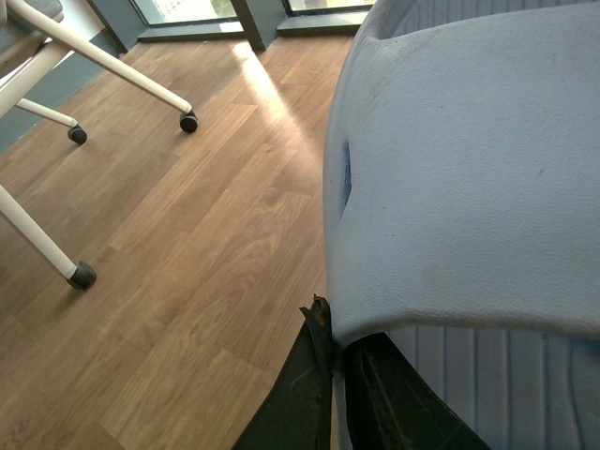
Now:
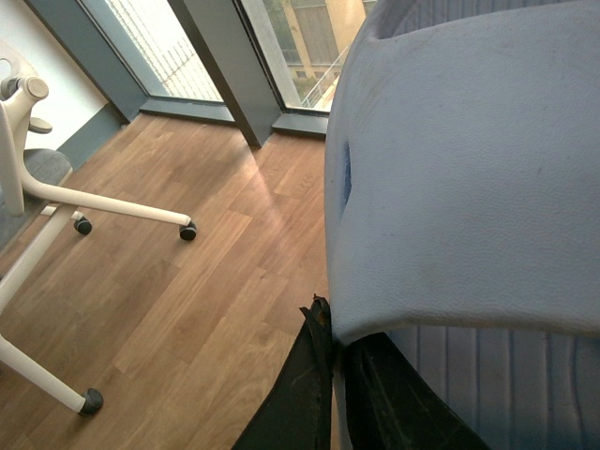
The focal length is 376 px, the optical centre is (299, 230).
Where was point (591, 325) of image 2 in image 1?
on the gripper
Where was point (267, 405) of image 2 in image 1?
on the gripper
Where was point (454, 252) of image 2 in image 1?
on the gripper
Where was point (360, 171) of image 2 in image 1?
on the gripper
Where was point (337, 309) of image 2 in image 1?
on the gripper
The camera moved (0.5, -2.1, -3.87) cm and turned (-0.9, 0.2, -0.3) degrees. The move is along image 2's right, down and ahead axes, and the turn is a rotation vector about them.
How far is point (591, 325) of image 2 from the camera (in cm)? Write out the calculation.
Same point in image 1: it moves with the camera, so can't triangulate
Depth by eye ≈ 5.5 cm
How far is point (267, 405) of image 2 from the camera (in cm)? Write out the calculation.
Same point in image 1: it moves with the camera, so can't triangulate
Depth by eye ≈ 6.3 cm
